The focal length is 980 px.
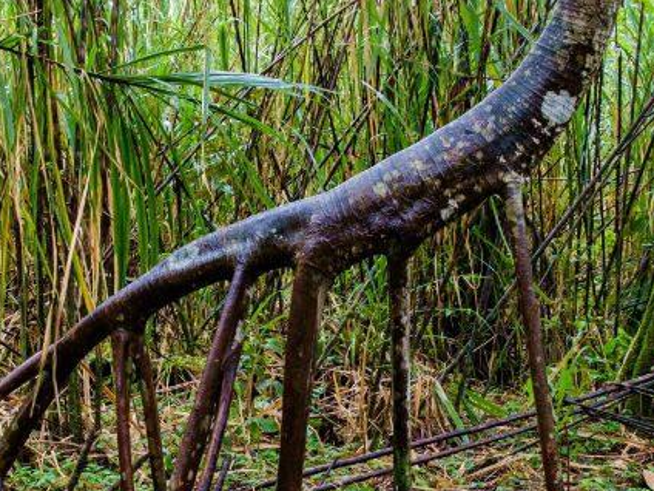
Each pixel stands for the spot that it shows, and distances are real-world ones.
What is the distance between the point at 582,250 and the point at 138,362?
1.80 meters

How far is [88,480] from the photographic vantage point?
2798 millimetres

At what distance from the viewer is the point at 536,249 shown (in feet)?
10.1

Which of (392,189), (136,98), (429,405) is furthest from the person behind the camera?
(429,405)

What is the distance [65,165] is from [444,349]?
59.2 inches

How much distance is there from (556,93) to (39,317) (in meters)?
1.62

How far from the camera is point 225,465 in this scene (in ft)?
8.31

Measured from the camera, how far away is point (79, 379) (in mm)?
2981

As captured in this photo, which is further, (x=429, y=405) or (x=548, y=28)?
(x=429, y=405)

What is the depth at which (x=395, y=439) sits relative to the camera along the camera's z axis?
6.99 ft

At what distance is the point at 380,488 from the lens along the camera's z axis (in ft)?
8.97

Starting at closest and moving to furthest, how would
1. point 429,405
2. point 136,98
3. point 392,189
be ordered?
1. point 392,189
2. point 136,98
3. point 429,405

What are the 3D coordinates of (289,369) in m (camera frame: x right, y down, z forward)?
(-0.08, 0.25, 2.03)

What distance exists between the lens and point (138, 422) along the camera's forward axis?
11.0ft

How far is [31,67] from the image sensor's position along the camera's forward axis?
241cm

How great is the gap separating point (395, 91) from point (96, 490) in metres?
1.46

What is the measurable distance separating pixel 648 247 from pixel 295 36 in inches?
56.2

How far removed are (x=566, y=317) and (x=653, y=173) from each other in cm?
60

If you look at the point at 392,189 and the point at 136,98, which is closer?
the point at 392,189

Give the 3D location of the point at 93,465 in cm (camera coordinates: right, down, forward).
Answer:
(-68, 64, 295)

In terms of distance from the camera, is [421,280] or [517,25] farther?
[421,280]

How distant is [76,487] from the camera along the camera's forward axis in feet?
8.89

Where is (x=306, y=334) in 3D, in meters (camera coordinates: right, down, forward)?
(-0.04, 0.18, 2.01)
